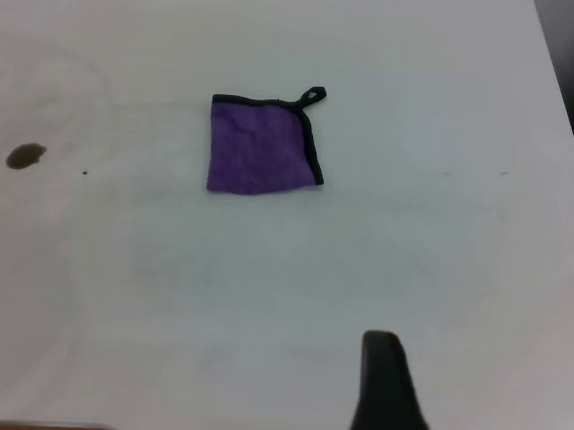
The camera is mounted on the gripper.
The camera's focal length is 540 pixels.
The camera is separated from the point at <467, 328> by 0.487 metres.
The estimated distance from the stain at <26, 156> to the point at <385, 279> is 0.384 metres.
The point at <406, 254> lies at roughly 0.521 metres from the camera.
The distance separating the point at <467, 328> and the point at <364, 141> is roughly 0.218 metres.
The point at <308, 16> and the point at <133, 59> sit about 0.219 metres from each other.
